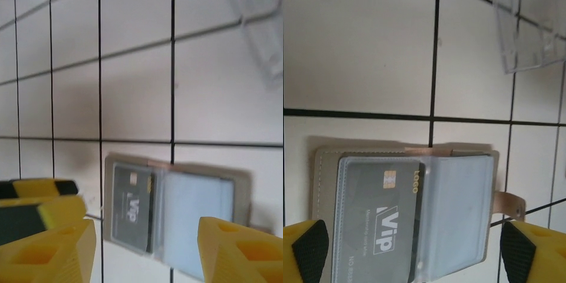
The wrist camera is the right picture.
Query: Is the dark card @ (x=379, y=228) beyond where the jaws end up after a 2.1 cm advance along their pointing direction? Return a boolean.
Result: true
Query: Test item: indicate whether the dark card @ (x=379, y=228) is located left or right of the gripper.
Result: left
